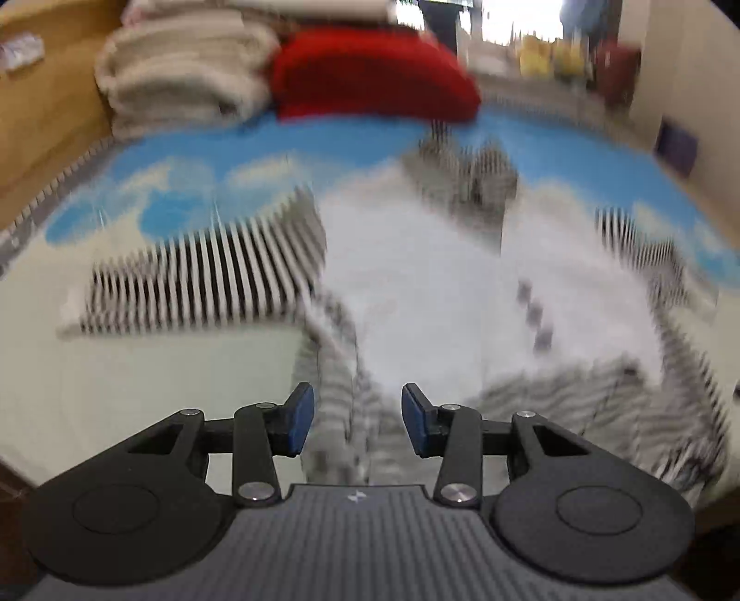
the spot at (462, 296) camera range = 15.5 in.
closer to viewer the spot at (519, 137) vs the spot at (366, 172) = The spot at (366, 172).
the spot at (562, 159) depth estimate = 30.4 in.
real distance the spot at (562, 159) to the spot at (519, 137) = 6.0 in.
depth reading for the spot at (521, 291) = 15.7 in.
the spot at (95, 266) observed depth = 16.2 in.
